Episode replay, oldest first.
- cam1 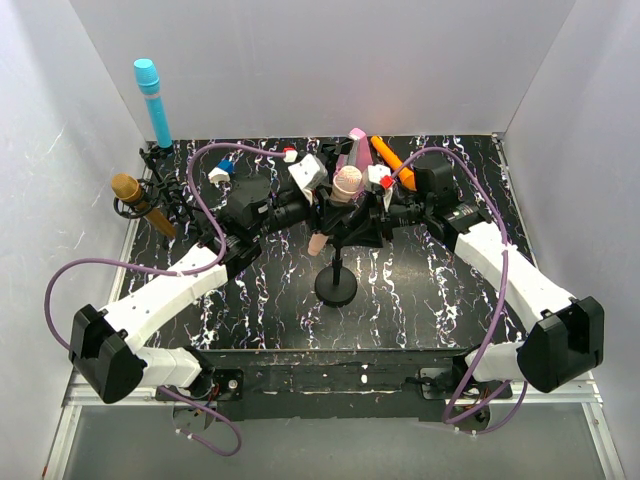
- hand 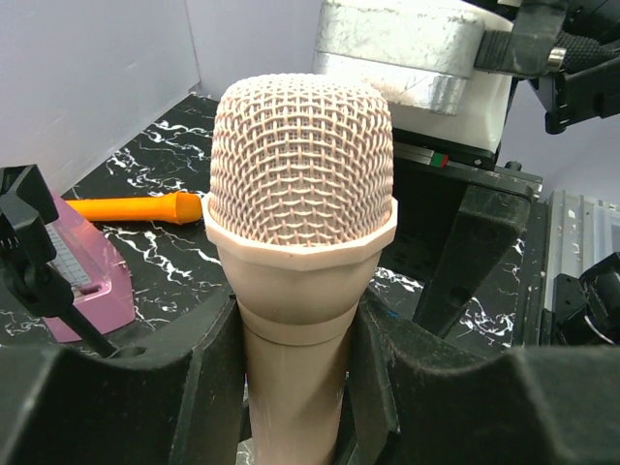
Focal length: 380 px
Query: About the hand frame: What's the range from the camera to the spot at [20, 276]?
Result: 19.9 cm.
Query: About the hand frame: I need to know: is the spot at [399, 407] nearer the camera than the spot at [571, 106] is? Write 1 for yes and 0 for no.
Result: 1
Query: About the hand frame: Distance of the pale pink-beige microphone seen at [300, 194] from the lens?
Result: 7.7 cm.
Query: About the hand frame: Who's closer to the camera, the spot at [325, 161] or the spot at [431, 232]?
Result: The spot at [325, 161].
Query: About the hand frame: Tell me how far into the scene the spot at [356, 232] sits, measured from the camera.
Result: 8.5 cm.
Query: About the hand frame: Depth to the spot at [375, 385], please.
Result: 7.9 cm.
